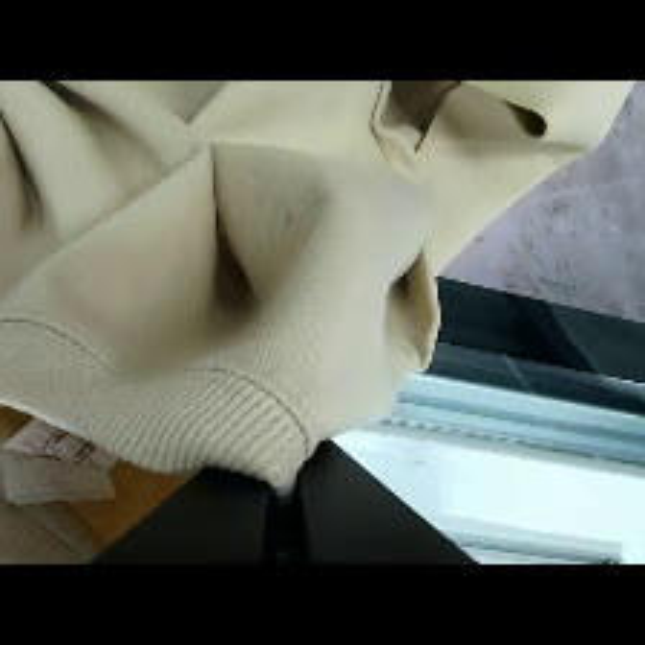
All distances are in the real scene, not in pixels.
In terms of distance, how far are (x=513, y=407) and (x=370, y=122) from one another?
212 millimetres

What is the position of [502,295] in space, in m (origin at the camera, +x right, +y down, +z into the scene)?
(0.134, -0.039, 0.396)

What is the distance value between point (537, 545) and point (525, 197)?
0.872 feet

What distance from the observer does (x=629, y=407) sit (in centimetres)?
44.2

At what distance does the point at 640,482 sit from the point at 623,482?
0.042ft

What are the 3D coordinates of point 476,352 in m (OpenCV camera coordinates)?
(0.123, -0.004, 0.413)

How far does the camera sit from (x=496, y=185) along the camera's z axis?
0.352 m

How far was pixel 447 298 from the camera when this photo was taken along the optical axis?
1.291 ft

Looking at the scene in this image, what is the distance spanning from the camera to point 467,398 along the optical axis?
0.429 meters

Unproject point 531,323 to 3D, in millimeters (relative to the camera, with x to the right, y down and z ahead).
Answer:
(155, -22, 407)

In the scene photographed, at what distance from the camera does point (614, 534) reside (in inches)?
19.45

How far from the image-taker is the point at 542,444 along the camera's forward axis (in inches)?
17.73

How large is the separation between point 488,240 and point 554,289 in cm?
5.6

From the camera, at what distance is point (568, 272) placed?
0.394 meters

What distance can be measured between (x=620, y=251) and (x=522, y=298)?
6.1cm

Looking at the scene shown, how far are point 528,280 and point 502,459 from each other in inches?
5.13

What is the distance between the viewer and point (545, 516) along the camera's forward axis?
18.91 inches

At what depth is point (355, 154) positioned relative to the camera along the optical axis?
13.09 inches
